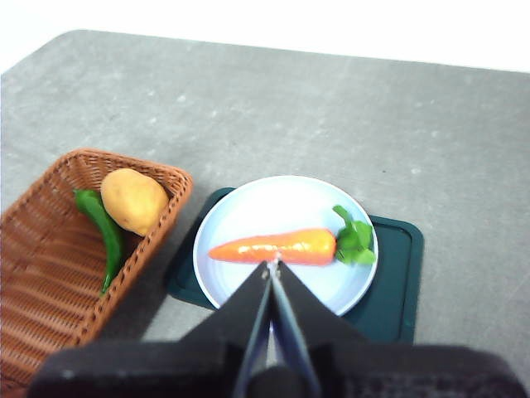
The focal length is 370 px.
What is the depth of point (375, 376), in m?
0.052
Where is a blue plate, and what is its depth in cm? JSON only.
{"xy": [249, 199], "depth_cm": 45.9}
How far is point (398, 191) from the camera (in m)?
0.479
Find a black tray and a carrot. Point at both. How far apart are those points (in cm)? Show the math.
Black tray: pixel (398, 274), depth ≈ 39.9 cm
Carrot: pixel (277, 248), depth ≈ 39.2 cm
Offset in the image plane ≈ 13.2 cm
Depth offset = 39.9 - 39.2 = 0.7 cm
Total distance = sqrt(offset in the image plane^2 + depth offset^2) = sqrt(13.2^2 + 0.7^2) = 13.2 cm
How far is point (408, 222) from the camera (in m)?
0.445
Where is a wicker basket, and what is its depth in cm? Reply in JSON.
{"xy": [50, 265], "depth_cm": 43.7}
